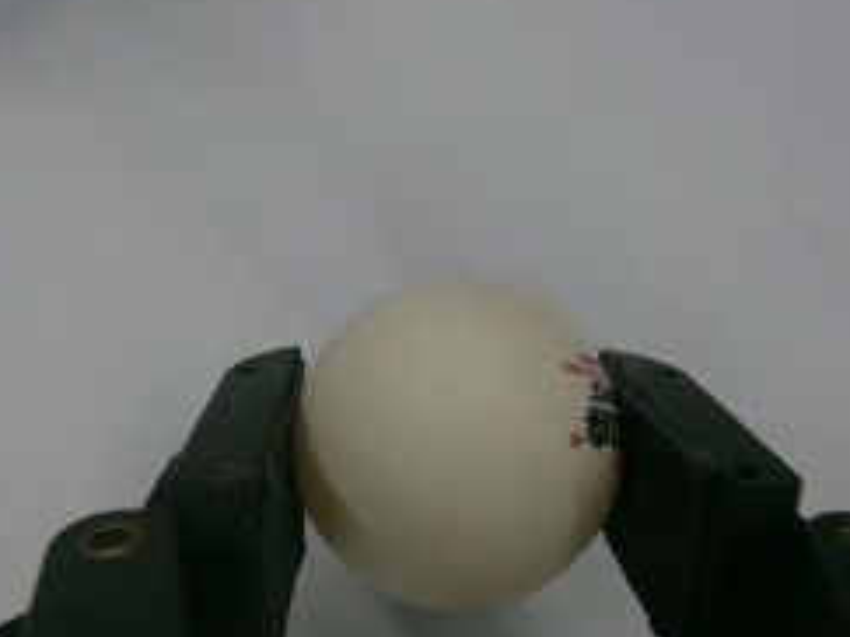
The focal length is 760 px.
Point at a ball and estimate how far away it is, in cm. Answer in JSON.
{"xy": [452, 439], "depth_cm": 7.7}
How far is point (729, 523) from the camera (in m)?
0.07
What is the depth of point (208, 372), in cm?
14.4
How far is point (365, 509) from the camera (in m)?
0.08
